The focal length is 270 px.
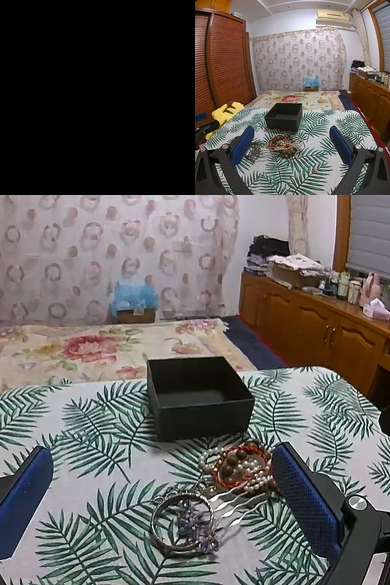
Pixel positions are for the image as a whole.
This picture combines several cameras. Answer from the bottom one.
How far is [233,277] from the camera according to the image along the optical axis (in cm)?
233.0

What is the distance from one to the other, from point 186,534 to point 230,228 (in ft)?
7.76

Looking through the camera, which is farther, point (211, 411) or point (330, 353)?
point (330, 353)

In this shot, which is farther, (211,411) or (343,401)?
(343,401)

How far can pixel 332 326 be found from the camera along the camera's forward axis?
1.48m

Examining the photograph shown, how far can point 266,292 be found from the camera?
6.700 feet

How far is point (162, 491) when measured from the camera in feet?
0.93

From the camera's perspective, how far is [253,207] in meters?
1.99

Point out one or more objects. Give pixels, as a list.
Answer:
- silver bangle (183, 525)

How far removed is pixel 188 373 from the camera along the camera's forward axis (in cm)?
44.5

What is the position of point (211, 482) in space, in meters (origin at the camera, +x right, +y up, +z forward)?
(0.020, -0.106, 0.301)

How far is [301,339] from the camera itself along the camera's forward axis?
1.75m

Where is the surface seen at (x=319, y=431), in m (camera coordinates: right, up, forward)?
(0.194, -0.067, 0.391)

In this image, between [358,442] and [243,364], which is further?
[243,364]

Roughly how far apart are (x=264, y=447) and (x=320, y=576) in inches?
6.83

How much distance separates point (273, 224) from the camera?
210.9 centimetres

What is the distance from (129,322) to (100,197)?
103.5cm

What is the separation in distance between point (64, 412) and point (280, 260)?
1915 millimetres
